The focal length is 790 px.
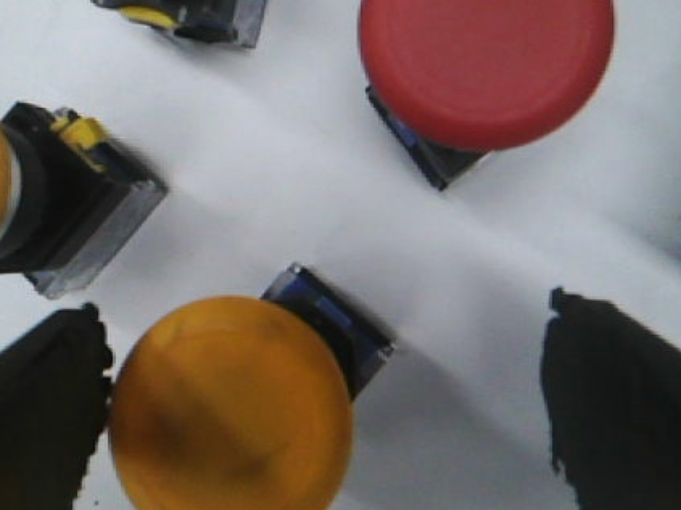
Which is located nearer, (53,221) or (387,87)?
(387,87)

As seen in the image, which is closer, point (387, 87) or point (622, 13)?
point (387, 87)

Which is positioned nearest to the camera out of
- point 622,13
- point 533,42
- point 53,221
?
point 533,42

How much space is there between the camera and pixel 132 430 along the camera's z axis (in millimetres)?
123

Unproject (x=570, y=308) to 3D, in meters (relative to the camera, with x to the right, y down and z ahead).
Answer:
(0.034, 0.008, 0.118)

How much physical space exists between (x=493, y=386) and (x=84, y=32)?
13.7cm

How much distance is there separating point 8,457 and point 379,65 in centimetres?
7.3

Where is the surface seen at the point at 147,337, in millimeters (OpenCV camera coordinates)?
(-31, 13, 127)

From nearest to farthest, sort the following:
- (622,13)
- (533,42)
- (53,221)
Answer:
(533,42) < (53,221) < (622,13)

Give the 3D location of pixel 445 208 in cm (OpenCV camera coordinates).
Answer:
(2.5, -1.1, 19.1)

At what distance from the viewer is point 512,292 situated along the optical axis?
0.622 feet

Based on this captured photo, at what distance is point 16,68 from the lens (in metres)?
0.204

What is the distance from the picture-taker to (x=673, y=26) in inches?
7.25

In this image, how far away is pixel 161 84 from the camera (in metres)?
0.200

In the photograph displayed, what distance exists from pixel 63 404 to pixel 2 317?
0.113 meters

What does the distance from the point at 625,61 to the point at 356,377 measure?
0.097m

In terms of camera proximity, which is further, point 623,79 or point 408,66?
point 623,79

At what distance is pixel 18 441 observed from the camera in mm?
91

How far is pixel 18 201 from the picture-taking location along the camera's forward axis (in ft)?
0.465

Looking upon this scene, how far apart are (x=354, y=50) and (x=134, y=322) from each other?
0.289 feet

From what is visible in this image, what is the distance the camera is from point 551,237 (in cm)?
18.8

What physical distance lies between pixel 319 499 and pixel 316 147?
96mm

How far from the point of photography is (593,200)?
0.614ft
